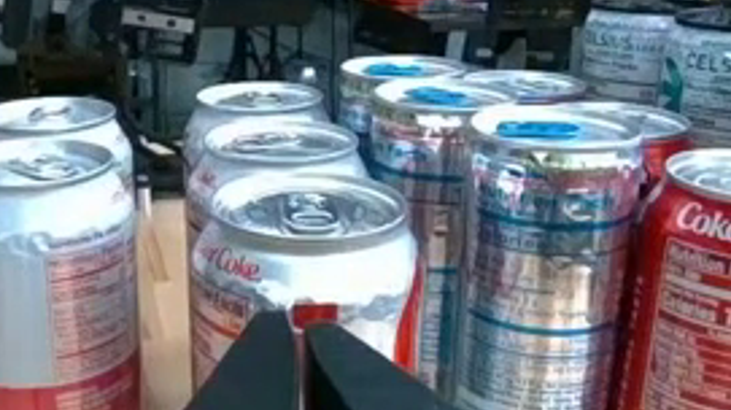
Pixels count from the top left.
Query: I'd like the distance from the camera to the red-and-silver can at (44,322). Use centimetres.
Result: 25.6 cm
Query: Looking at this photo, what's the depth of the surface at (651,249) (centimetres)?
Result: 27.8 cm
Query: Find the distance between the surface at (365,125) and the camera. Use centimetres.
Result: 35.0 cm
Query: How much more depth does the surface at (370,9) have than the surface at (637,222) (centimetres)?
Result: 281.8 cm
